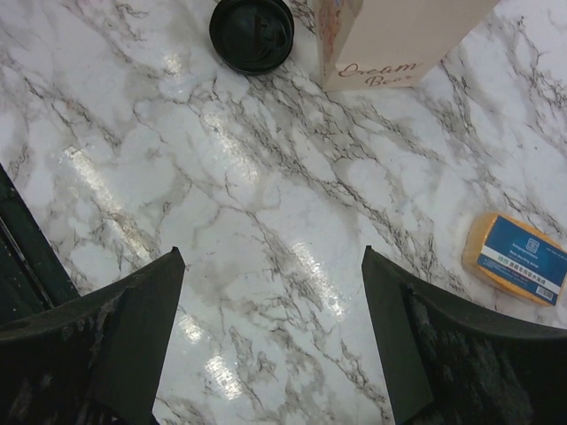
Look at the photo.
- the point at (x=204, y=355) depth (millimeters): 369
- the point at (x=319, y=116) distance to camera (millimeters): 404
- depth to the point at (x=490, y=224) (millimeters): 381
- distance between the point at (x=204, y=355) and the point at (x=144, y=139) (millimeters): 244
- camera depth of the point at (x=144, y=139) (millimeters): 382
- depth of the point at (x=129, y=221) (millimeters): 374
